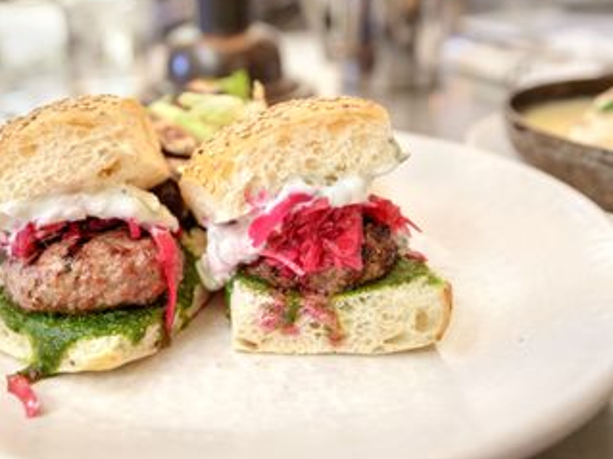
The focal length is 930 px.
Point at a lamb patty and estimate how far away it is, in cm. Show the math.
Pixel: (87, 275)
Endpoints: (6, 285), (160, 265)
Size in pixels = sqrt((160 - 6)^2 + (285 - 265)^2) = 155 px
Physical size: about 5.0 cm
Distance = focal length * physical size / size in pixels = 930 * 5.0 / 155 = 30.0 cm
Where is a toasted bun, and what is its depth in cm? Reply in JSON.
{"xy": [56, 156], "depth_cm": 30.4}
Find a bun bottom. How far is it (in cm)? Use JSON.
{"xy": [85, 344], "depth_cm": 28.7}
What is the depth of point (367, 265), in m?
0.310
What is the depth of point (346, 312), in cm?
30.0
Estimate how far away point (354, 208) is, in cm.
31.7
